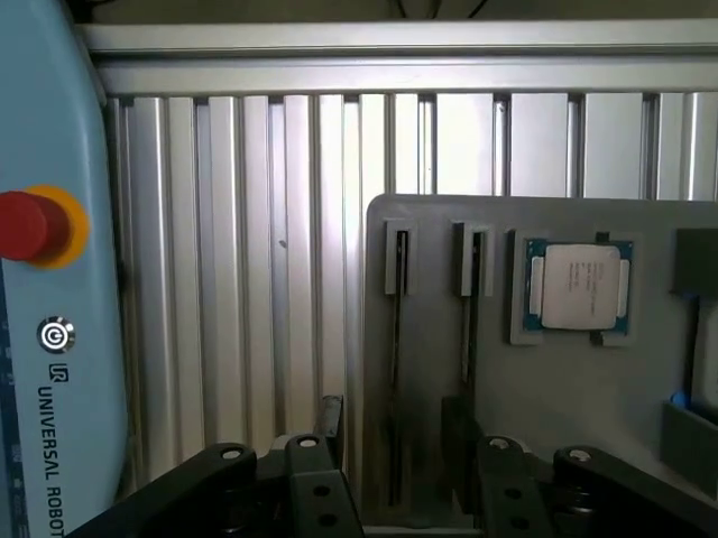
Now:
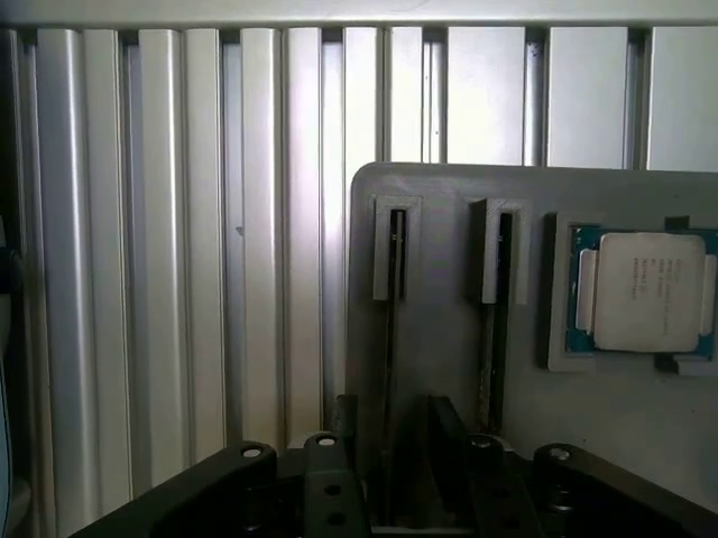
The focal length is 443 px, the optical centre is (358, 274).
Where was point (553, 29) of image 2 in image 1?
[514, 95]
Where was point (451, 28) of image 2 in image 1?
[439, 94]
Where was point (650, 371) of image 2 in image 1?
[585, 344]
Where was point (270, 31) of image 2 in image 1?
[306, 97]
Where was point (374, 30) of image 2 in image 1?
[382, 96]
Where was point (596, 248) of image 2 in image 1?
[543, 255]
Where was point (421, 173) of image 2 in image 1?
[418, 201]
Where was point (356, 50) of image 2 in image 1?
[369, 110]
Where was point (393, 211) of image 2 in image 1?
[398, 232]
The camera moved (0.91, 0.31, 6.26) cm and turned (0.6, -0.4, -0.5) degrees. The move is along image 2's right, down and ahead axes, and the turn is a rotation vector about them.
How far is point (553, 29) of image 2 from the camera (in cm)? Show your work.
In image 1: (514, 95)
Lens distortion: small
Corrected for the turn = (514, 95) rotated by (-0.6, 0.4, 0.5) degrees = (518, 101)
Shift in y = 101 - 29 = 72 px
Pixels from centre = 101 - 274 = -173 px
Depth = (focal length * move down - pixels from centre * move ahead) / shift = (443 * 0.31 - (-173) * 6.26) / 72 = (137.33 - (-1082.98)) / 72 = 1220.31 / 72 = 16.9 cm
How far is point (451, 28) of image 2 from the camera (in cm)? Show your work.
In image 1: (439, 94)
Lens distortion: small
Corrected for the turn = (439, 94) rotated by (-0.6, 0.4, 0.5) degrees = (443, 100)
Shift in y = 100 - 28 = 72 px
Pixels from centre = 100 - 274 = -174 px
Depth = (focal length * move down - pixels from centre * move ahead) / shift = (443 * 0.31 - (-174) * 6.26) / 72 = (137.33 - (-1089.24)) / 72 = 1226.57 / 72 = 17.0 cm
